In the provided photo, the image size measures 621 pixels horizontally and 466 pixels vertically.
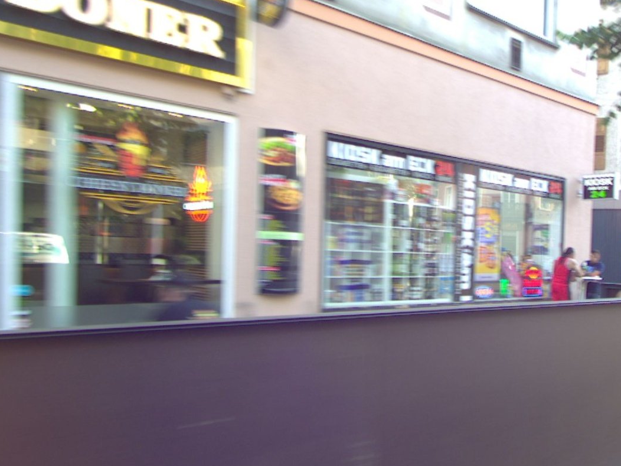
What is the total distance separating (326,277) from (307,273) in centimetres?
30

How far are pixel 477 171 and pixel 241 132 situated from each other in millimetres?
4308

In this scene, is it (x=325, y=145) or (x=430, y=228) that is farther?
(x=430, y=228)

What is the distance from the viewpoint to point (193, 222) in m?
8.99

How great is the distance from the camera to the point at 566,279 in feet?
33.7

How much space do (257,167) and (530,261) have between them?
5.82m

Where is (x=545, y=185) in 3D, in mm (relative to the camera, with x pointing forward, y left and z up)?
(10642, -4407, 873)

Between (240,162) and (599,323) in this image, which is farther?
(240,162)

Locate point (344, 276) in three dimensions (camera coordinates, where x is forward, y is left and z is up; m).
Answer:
(8.11, -0.48, -0.58)

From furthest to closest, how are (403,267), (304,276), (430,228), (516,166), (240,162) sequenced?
(516,166)
(430,228)
(403,267)
(304,276)
(240,162)

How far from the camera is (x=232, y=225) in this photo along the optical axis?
7084mm

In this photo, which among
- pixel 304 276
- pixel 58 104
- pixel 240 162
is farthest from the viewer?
pixel 304 276

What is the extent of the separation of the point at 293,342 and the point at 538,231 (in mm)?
6474

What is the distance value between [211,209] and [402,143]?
296 centimetres

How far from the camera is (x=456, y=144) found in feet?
30.2

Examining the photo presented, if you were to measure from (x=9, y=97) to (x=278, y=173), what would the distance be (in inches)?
111

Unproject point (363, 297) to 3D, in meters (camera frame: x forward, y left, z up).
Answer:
(8.17, -0.76, -0.88)

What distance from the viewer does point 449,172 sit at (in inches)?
359

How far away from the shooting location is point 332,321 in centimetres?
786

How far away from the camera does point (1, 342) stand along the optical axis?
5717 mm

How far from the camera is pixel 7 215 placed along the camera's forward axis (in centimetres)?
577

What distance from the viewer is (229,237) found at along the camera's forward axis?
705 centimetres

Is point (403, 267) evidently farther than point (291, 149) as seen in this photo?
Yes
